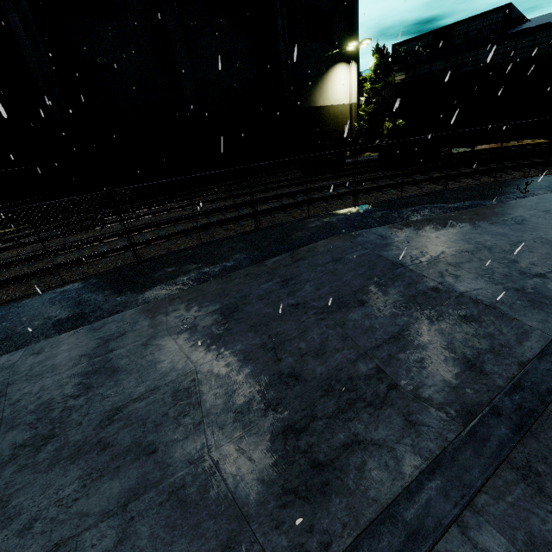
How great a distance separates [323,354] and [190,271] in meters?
4.72

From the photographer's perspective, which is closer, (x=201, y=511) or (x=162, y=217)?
(x=201, y=511)

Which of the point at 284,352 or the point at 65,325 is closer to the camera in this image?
the point at 284,352

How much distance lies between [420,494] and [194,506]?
6.00 feet

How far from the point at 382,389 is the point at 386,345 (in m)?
0.74

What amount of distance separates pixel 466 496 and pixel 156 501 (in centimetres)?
251

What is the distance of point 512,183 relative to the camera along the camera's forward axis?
35.4 feet

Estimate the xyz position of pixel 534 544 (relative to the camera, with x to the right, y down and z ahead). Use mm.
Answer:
(1738, 1808, 1857)

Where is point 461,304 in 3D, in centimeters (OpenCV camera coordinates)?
(284, 44, 421)

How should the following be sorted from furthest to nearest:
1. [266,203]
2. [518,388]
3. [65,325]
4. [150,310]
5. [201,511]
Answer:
[266,203] → [65,325] → [150,310] → [518,388] → [201,511]

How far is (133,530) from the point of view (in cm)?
221

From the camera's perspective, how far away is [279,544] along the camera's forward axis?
202 cm

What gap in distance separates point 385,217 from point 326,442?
326 inches

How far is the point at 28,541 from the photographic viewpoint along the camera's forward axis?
225 centimetres

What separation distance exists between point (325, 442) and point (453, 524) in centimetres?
105

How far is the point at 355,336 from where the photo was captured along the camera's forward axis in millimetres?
3895

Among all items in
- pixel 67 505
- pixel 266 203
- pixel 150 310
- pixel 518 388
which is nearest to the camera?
pixel 67 505

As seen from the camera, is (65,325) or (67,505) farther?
(65,325)

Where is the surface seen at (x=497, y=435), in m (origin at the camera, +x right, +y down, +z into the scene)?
(1.98, 1.42, 2.47)

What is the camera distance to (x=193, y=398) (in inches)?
130

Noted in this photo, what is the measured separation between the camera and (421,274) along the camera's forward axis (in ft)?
17.0

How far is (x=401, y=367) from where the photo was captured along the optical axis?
330 cm

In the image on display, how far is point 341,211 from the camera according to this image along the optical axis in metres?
10.4
